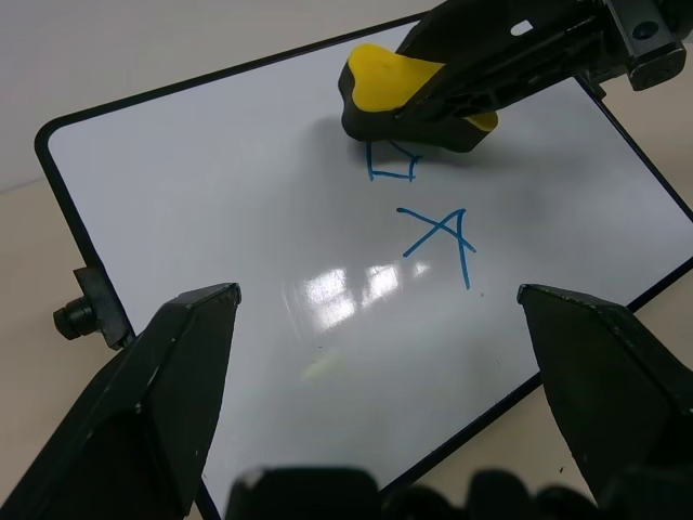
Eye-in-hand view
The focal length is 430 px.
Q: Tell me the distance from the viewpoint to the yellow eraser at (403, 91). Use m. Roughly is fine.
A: 0.17 metres.
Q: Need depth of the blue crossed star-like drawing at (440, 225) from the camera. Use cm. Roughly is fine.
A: 20 centimetres.
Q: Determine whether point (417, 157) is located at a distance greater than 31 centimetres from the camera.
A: No.
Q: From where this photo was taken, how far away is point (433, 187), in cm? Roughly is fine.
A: 21 centimetres.
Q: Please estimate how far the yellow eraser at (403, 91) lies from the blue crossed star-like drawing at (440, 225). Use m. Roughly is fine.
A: 0.06 metres.
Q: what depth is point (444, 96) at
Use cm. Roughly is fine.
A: 16 centimetres.
